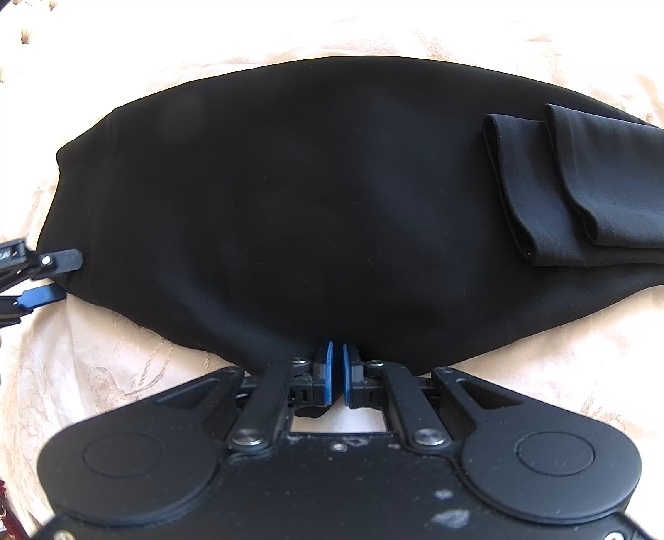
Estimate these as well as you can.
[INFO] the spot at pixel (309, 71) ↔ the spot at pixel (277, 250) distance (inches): 3.7
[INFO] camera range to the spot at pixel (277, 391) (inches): 2.9
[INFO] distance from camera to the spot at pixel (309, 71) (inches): 5.2
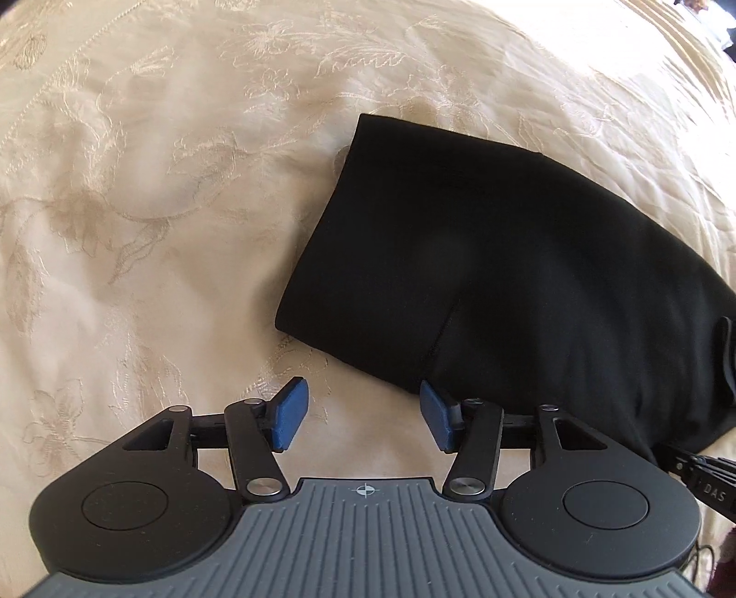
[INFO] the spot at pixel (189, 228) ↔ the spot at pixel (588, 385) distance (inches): 9.4
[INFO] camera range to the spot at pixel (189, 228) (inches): 6.4
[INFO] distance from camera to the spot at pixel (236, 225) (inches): 6.6
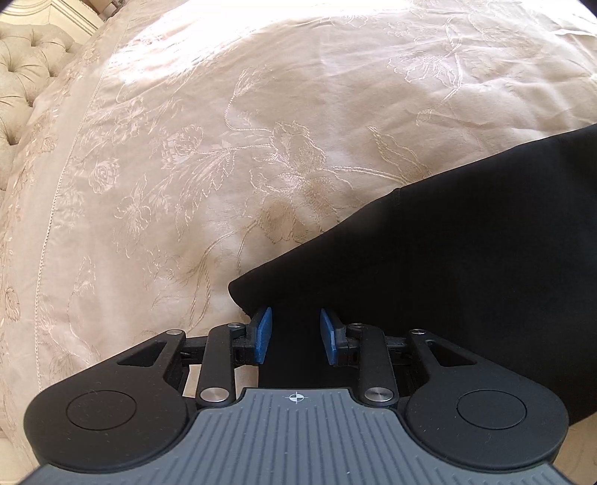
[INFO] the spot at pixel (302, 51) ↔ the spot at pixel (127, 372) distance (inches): 9.4
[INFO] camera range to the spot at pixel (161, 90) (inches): 10.1
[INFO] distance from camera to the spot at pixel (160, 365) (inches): 2.7
